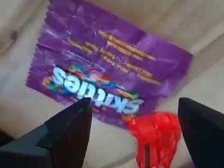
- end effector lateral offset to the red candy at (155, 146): 1.4 cm right
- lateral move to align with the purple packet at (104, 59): 1.9 cm left
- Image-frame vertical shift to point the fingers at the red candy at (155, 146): down
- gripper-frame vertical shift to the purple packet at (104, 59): 2.1 cm up
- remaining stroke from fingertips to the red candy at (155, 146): 1.7 cm
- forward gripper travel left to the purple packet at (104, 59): 1.9 cm
